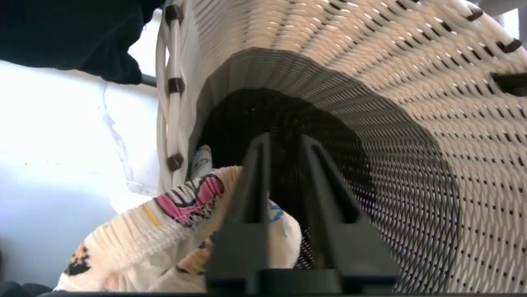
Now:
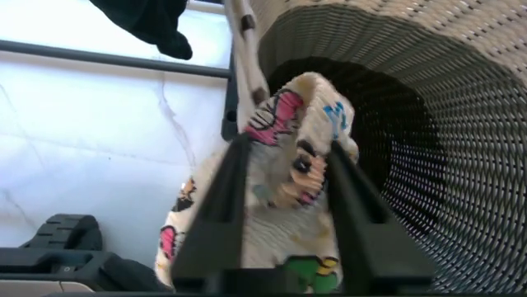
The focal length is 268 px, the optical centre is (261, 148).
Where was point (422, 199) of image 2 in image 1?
hidden
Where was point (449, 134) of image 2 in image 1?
[379, 174]
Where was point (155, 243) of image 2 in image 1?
hidden
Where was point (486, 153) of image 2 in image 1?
[407, 196]
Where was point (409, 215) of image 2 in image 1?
hidden
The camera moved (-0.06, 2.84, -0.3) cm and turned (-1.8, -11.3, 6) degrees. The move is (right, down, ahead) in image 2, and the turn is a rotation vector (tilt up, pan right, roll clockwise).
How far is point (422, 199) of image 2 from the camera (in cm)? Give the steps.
Same point in image 1: hidden, so can't triangulate
Depth ≈ 49.7 cm
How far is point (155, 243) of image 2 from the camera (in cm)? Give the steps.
Same point in image 1: hidden, so can't triangulate
Depth ≈ 56.1 cm
